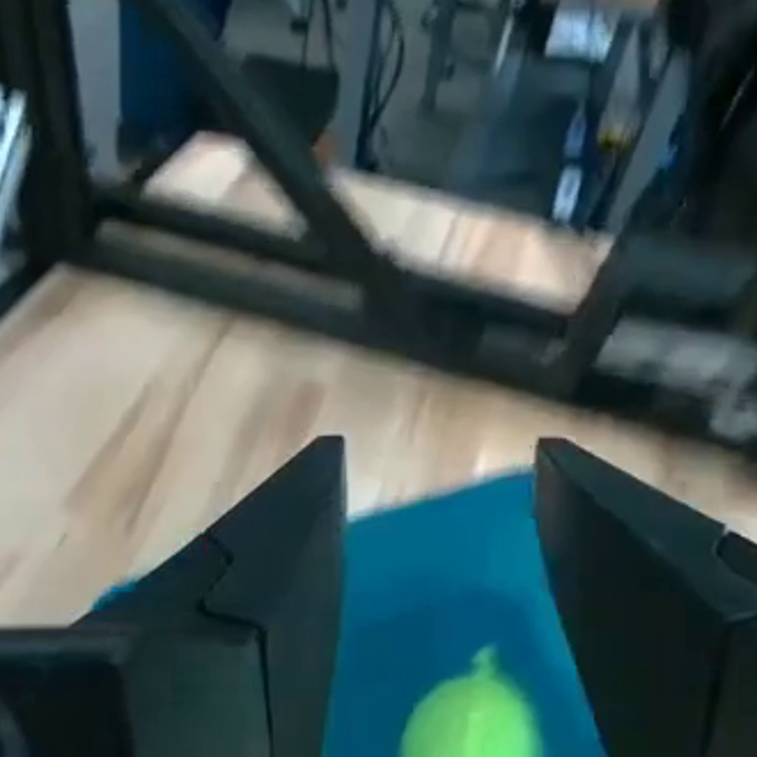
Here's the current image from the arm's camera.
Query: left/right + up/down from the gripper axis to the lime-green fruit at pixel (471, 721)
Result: It's 1.7cm to the right and 14.6cm down.
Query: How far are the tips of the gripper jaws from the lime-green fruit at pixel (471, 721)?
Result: Something like 17.1cm.
